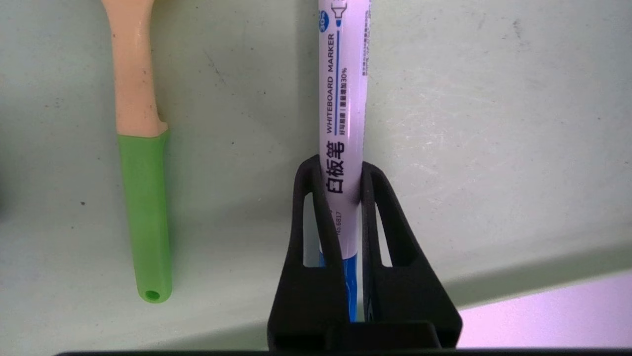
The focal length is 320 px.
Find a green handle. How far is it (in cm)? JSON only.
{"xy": [141, 149], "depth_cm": 11.1}
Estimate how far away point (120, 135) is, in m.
0.109
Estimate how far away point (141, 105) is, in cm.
10.6
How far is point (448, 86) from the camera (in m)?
0.123
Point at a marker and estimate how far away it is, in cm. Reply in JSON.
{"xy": [343, 14], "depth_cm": 8.9}
